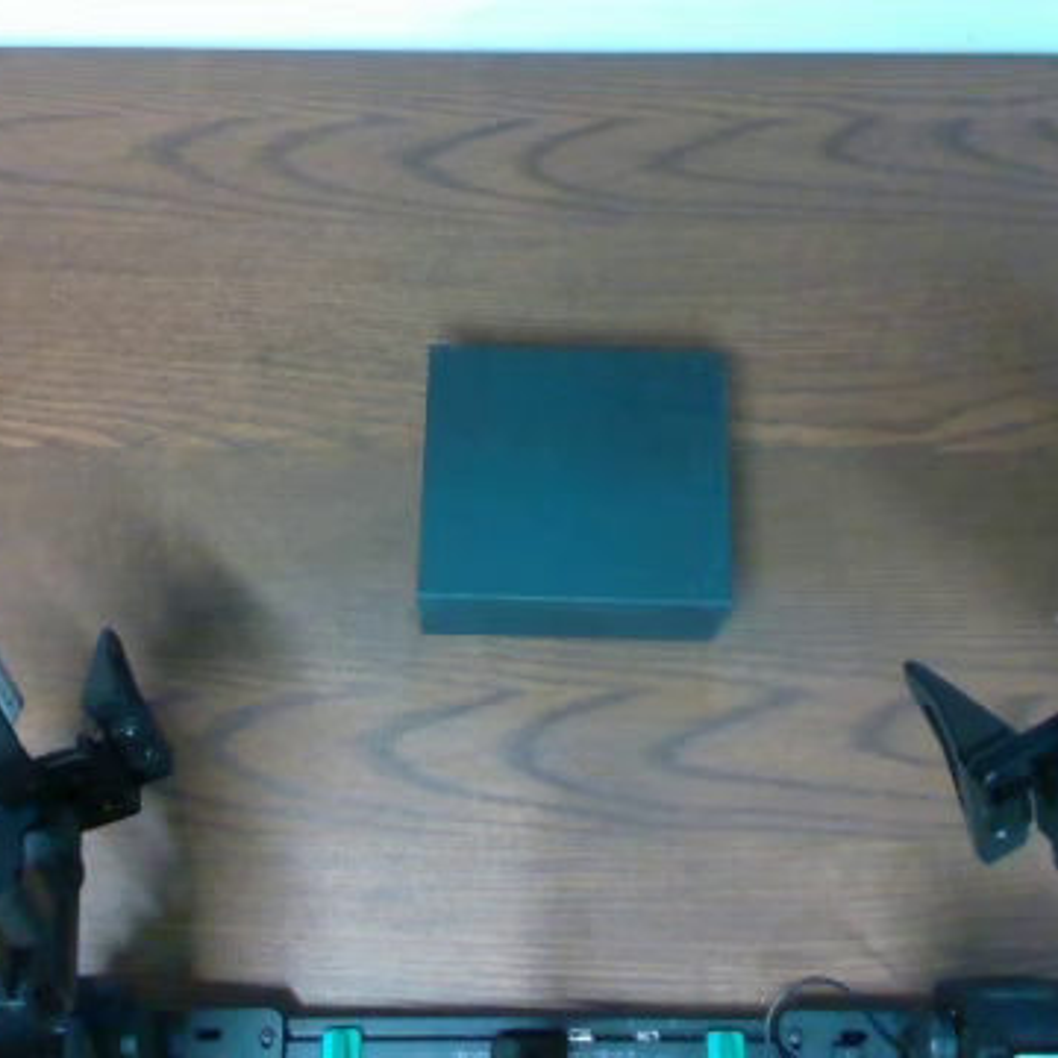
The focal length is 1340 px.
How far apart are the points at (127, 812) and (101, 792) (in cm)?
2.5
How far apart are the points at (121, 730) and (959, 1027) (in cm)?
45.9
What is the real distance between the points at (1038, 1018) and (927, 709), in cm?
25.2
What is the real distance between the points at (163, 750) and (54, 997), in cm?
14.0
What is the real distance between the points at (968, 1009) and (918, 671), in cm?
25.6
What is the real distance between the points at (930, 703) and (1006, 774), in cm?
7.0
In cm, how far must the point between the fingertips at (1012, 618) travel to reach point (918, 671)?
5.2
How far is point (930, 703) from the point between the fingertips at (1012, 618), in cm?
5.3
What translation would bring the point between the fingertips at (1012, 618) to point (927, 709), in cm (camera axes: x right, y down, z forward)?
-4.0, 3.6, -1.5
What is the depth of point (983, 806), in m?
0.480
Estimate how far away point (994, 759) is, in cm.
46.8
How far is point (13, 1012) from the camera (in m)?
0.578
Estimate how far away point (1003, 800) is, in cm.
48.1
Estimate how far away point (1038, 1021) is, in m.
0.684
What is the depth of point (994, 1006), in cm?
69.3
